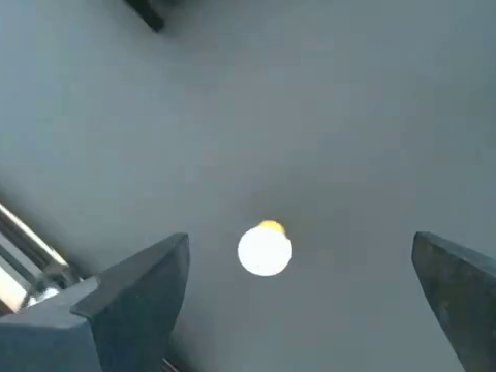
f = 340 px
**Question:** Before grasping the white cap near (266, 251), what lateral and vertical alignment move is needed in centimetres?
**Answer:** Left: 1.3 centimetres, down: 4.1 centimetres.

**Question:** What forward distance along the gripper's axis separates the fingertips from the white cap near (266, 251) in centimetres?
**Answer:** About 6.6 centimetres.

